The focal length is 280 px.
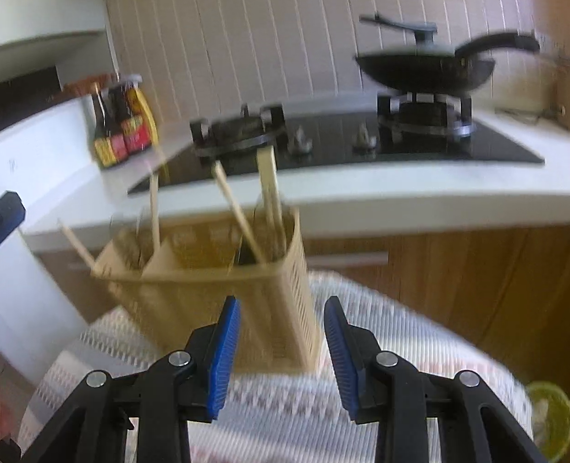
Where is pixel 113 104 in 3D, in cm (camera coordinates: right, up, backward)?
(-53.6, 40.3, -70.0)

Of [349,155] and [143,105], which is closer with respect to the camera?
[349,155]

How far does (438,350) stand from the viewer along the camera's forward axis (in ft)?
0.762

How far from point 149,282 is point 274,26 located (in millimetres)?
815

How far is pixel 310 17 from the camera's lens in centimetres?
64.9

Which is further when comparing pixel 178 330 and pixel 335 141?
pixel 335 141

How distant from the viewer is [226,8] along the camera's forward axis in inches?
25.65

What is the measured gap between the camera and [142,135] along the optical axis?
2.598 feet

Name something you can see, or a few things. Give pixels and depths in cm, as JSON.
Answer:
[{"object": "woven mat", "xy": [323, 432], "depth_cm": 19.7}, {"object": "white counter", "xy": [423, 188], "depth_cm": 29.6}, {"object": "black gas hob", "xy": [354, 146], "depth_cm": 42.8}, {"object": "lidded wok", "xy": [423, 64], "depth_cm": 37.0}, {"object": "tan slotted utensil basket", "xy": [216, 298], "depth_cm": 19.0}]

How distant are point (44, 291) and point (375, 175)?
0.791 m

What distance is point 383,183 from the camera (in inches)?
12.56

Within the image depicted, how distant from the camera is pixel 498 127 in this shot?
484mm

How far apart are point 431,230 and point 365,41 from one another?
2.183 feet

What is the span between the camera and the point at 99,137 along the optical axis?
669mm

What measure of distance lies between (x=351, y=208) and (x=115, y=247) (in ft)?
0.839

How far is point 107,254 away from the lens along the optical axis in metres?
0.235

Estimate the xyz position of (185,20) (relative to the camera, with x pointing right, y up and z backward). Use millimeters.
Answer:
(-317, 684, -680)
